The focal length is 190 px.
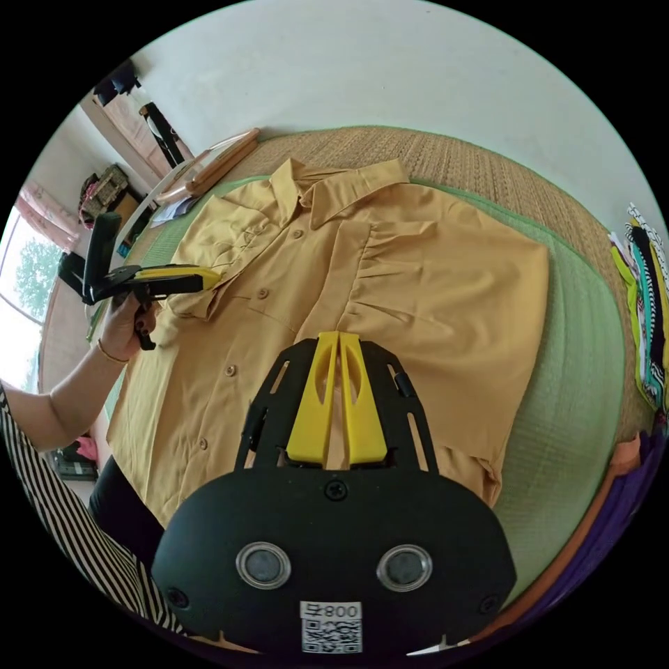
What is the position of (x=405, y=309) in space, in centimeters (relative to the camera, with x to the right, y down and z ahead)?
(7.6, -3.3, 20.7)

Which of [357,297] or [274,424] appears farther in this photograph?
[357,297]

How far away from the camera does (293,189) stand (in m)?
0.27

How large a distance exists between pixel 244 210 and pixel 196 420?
0.41 metres

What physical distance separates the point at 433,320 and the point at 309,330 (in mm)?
139

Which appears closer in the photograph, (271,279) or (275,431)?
(275,431)

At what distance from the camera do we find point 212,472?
0.650ft

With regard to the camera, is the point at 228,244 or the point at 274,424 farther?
the point at 228,244

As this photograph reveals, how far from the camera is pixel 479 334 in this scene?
18.5 cm

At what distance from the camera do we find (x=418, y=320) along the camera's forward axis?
0.20 metres

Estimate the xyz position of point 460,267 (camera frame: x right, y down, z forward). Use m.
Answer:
(0.158, -0.091, 0.210)

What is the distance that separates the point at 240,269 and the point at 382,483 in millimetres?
327

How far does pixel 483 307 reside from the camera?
19.1 cm

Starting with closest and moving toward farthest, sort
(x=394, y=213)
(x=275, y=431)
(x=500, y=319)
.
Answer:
(x=275, y=431) → (x=500, y=319) → (x=394, y=213)

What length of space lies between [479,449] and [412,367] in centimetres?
10.6

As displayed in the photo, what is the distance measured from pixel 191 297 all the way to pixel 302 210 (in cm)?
25.2

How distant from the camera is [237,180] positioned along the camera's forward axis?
417 mm

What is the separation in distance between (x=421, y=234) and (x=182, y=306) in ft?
1.35

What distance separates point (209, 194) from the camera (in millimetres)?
445

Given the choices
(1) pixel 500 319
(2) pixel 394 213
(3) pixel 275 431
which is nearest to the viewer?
(3) pixel 275 431

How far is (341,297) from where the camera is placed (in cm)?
22.9

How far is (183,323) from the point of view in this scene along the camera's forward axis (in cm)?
28.3

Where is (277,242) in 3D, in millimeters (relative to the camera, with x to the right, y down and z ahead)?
(-97, -157, 287)
